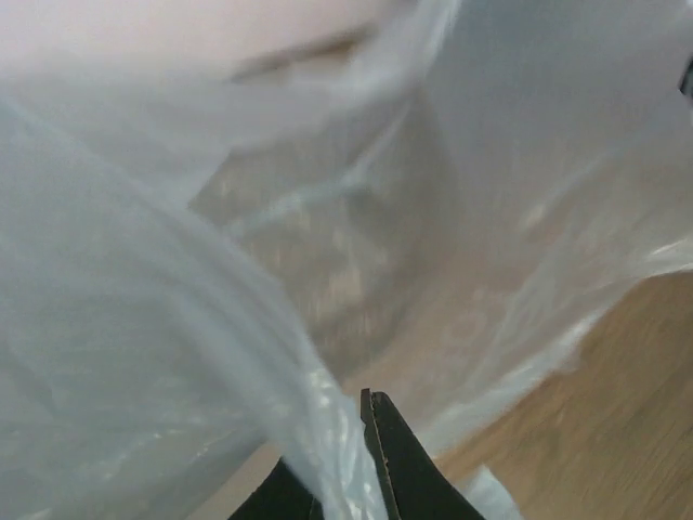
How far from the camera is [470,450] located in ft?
1.087

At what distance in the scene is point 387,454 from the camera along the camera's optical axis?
0.209 ft

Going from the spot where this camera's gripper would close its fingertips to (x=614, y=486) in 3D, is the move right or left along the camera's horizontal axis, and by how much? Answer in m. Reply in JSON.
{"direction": "right", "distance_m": 0.204}

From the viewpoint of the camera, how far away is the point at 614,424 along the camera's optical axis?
35.3cm

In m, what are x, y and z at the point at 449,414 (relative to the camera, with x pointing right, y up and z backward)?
(0.079, -0.120, -0.337)

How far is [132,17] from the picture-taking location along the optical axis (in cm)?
45.7

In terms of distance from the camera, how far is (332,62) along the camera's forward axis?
0.594 meters

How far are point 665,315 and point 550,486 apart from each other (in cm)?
21.9

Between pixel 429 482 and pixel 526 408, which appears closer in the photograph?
pixel 429 482

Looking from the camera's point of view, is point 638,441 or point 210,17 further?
point 210,17

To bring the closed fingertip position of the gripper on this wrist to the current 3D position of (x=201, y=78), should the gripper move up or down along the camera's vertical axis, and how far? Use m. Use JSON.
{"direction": "up", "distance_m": 0.265}

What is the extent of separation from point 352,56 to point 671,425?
1.837ft

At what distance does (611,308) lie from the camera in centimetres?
41.4

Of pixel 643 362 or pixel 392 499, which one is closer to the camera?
pixel 392 499

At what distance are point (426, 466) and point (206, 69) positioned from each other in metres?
0.596

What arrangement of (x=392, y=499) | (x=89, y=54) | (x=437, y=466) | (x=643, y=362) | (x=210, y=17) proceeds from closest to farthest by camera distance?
(x=392, y=499) → (x=437, y=466) → (x=643, y=362) → (x=89, y=54) → (x=210, y=17)

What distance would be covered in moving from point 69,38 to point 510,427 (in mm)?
566

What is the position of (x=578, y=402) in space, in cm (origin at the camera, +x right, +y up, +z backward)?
(19.5, -11.9, -36.0)

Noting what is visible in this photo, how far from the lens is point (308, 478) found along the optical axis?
0.058 meters

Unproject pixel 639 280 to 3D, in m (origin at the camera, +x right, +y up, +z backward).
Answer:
(0.301, -0.017, -0.438)

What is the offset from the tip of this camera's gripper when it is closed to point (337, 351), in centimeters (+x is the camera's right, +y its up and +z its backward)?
(-1.1, -3.5, -24.3)

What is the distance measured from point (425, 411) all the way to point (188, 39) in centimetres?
49.7

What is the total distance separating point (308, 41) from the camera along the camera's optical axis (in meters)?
0.614

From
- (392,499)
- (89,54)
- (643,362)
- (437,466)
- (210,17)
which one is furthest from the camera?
(210,17)

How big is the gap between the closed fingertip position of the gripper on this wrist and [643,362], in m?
0.400

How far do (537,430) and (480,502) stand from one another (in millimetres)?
77

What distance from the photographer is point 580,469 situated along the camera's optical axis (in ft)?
1.084
